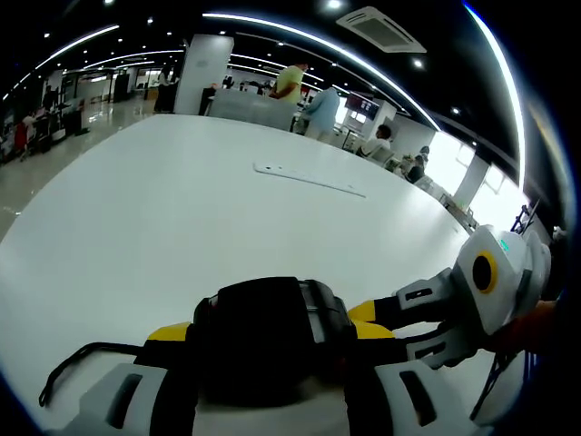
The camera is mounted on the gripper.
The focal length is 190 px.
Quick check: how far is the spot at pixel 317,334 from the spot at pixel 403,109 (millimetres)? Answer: About 6401 mm.
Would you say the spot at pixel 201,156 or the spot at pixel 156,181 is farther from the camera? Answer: The spot at pixel 201,156.
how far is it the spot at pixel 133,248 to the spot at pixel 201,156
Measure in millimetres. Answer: About 253 mm.
